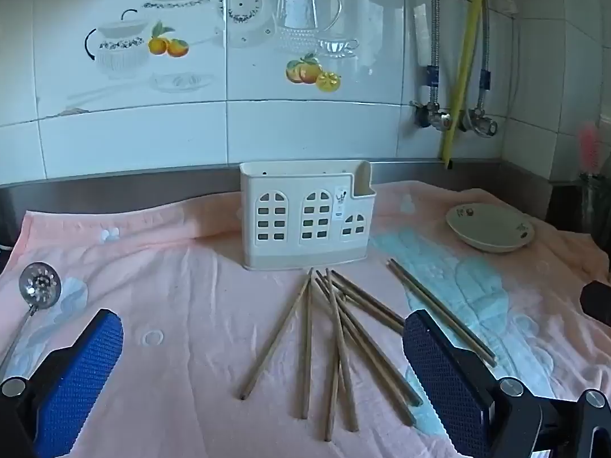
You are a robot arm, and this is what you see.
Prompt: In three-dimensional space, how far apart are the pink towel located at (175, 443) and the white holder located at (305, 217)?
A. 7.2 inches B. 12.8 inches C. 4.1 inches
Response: B.

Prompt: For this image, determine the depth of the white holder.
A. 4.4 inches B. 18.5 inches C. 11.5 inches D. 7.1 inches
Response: B.

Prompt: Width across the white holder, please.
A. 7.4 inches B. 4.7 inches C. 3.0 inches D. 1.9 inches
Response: A.

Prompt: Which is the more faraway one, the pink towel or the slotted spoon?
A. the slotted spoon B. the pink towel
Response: A.

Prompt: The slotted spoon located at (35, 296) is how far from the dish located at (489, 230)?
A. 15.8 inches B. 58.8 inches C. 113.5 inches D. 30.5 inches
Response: D.

